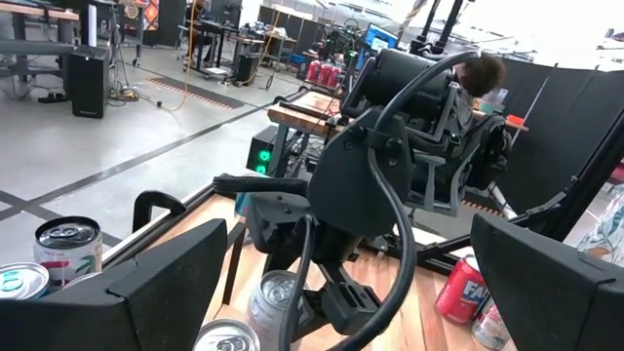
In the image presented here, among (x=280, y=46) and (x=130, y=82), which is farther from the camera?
(x=280, y=46)

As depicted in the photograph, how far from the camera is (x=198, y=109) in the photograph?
14.227 feet

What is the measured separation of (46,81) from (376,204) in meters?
4.720

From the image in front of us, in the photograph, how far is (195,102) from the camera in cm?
458.5

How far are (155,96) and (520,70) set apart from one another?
4.974 m

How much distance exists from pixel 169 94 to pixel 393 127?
16.619ft

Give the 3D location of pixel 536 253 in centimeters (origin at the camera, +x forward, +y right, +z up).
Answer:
(7.6, 5.4, -1.8)

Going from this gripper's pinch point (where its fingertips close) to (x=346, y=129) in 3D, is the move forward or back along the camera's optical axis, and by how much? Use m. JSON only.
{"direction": "forward", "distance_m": 0.087}

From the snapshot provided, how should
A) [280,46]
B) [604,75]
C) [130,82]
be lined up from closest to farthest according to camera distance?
[604,75] < [130,82] < [280,46]

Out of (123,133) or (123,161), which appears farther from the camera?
(123,133)

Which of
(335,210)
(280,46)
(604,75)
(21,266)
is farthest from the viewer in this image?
(280,46)

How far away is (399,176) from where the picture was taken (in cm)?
19.5

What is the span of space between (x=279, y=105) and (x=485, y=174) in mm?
1565

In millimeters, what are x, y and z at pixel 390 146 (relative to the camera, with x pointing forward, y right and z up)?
(192, 47, 19)

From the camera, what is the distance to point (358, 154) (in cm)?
19.7

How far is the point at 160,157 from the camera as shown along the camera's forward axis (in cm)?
283.8

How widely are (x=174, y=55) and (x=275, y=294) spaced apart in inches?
282.62

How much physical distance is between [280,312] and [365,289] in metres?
0.089

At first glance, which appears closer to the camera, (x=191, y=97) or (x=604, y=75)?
(x=604, y=75)

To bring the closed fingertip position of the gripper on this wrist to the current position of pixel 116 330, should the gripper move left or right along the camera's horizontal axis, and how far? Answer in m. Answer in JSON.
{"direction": "left", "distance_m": 0.046}

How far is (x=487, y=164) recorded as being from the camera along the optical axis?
223.2cm

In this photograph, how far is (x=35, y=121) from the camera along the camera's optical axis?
111.64 inches

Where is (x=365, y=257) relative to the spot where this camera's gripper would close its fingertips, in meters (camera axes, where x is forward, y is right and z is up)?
(0.596, 0.104, -0.159)

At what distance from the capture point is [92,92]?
318.3cm

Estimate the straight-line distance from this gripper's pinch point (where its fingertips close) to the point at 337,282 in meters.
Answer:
0.165

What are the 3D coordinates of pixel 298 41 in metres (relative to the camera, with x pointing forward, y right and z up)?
(5.328, -0.256, 2.315)

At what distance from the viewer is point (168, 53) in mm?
6402
